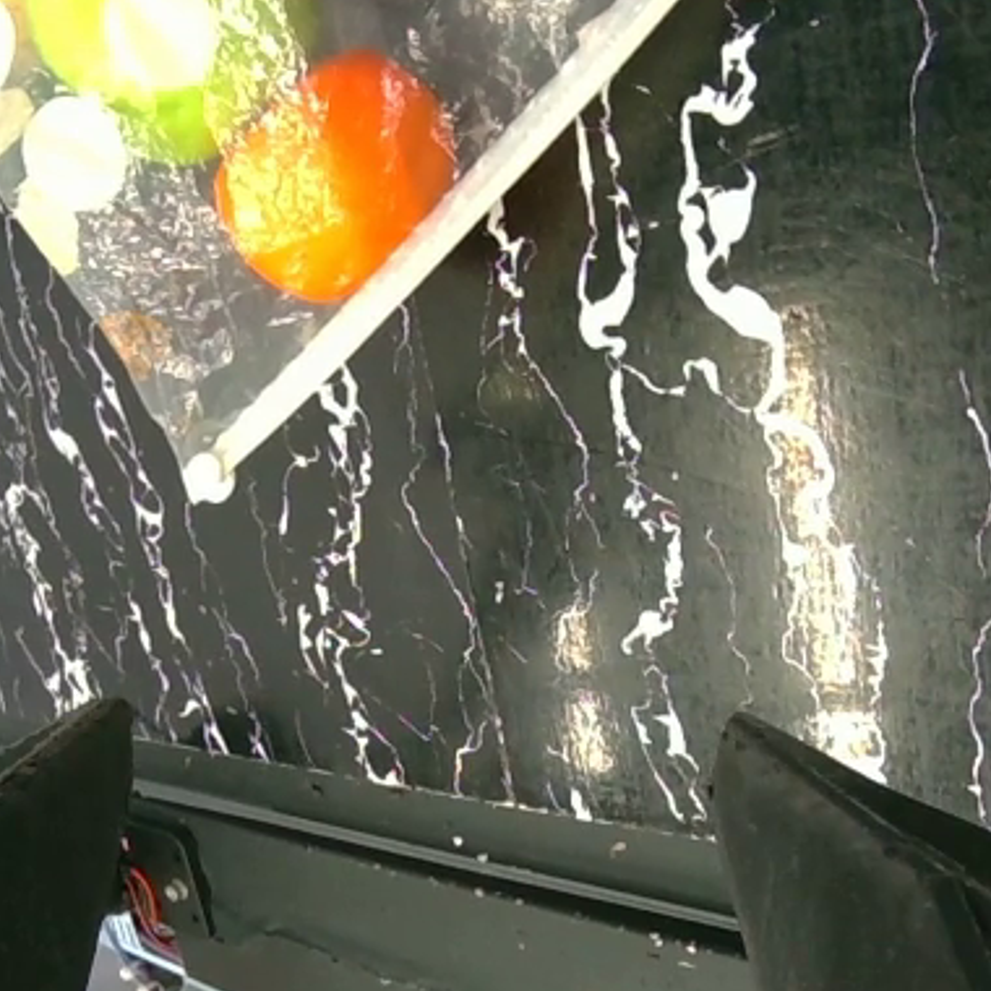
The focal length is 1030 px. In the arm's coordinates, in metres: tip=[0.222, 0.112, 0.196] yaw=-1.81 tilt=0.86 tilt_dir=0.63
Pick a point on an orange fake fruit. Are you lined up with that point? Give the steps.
Orange fake fruit: at (322, 189)
Where the gripper would land, going straight down: (871, 485)
Error right in the picture ≈ -0.140 m
Error up in the picture ≈ 0.078 m
Picture right, in the arm's axes = (cos(yaw), sin(yaw)) = (cos(-1.81), sin(-1.81)) = (-0.237, -0.972)
Picture up, in the arm's axes = (-sin(yaw), cos(yaw)) = (0.972, -0.237)
Move = error right × picture right + error up × picture up = -0.140 × (-0.237, -0.972) + 0.078 × (0.972, -0.237) = (0.109, 0.118) m
New position = tip + move = (0.222, 0.112) + (0.109, 0.118) = (0.331, 0.230) m
Distance to move = √(0.109² + 0.118²) = 0.161 m
Lined up (within 0.02 m)? 0.161 ≥ 0.02, so no
